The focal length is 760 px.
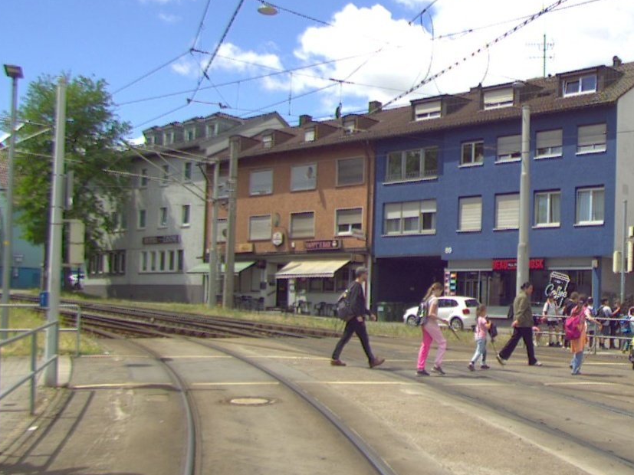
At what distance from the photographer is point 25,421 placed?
829 cm

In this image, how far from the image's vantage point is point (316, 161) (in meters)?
46.0

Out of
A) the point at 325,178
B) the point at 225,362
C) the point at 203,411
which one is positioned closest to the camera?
the point at 203,411

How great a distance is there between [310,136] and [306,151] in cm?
100

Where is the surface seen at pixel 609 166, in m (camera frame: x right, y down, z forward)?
(12.68, -3.08, 31.79)

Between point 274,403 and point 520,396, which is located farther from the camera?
point 520,396

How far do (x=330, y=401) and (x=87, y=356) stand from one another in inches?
261

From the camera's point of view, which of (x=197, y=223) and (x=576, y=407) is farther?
(x=197, y=223)

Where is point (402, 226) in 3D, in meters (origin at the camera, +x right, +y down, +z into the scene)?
(4.56, -0.58, 40.81)

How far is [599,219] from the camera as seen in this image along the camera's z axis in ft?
105

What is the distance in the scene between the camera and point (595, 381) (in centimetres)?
1147

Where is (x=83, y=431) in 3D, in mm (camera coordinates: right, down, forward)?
(-2198, 1813, 7813)

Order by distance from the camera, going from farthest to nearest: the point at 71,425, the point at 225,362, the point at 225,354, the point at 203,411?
the point at 225,354
the point at 225,362
the point at 203,411
the point at 71,425

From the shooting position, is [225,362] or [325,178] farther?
[325,178]

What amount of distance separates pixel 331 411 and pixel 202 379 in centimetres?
334

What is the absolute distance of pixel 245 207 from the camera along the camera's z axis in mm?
50386

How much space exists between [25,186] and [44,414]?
49870 millimetres

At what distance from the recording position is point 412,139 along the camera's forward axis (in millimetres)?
40550

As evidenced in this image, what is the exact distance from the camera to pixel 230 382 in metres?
11.0

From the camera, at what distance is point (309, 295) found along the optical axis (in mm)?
45494

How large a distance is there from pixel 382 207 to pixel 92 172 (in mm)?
24882

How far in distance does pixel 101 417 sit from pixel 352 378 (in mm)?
4064

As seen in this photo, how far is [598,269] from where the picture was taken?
31.9 metres
